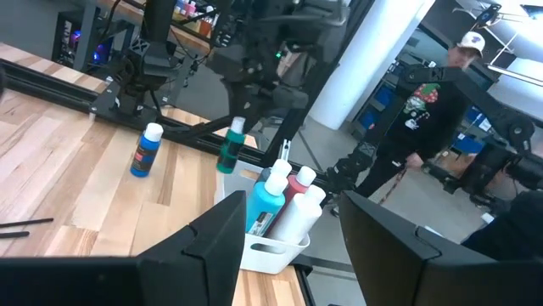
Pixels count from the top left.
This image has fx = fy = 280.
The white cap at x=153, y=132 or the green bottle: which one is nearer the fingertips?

The green bottle

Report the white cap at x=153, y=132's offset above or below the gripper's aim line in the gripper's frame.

Down by 65 mm

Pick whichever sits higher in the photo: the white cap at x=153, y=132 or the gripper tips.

The white cap at x=153, y=132

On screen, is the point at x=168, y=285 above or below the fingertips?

Below

